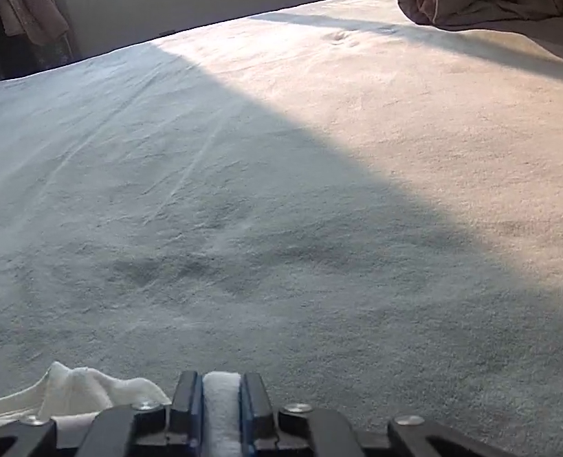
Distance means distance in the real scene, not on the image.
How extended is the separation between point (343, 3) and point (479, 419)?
110.1 centimetres

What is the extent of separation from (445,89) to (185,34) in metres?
0.94

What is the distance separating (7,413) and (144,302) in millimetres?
100

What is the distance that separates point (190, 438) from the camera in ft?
0.31

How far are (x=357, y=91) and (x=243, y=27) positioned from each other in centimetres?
69.3

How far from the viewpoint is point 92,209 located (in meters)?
0.39

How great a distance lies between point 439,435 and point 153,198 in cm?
33.2

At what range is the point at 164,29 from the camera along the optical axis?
2.30 meters

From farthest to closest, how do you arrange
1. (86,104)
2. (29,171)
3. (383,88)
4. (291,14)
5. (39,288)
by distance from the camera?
(291,14) > (86,104) > (29,171) > (383,88) > (39,288)

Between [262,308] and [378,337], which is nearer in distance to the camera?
[378,337]

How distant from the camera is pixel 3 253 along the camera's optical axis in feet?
1.18

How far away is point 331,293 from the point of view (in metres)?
0.24

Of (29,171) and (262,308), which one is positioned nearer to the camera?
(262,308)

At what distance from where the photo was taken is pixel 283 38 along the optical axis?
84.2 centimetres

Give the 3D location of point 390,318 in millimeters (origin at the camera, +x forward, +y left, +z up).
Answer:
(218, -48, -39)

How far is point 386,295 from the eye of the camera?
0.23 m

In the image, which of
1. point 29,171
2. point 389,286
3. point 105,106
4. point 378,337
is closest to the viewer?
point 378,337

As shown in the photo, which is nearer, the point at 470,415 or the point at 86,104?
the point at 470,415

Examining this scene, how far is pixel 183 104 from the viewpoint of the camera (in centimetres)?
60.4

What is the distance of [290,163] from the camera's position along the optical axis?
0.38 meters

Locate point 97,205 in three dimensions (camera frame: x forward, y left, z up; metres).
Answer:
(0.396, 0.148, 0.020)

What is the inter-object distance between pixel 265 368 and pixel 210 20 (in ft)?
7.63

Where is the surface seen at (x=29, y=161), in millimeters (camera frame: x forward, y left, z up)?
(571, 307, 86)
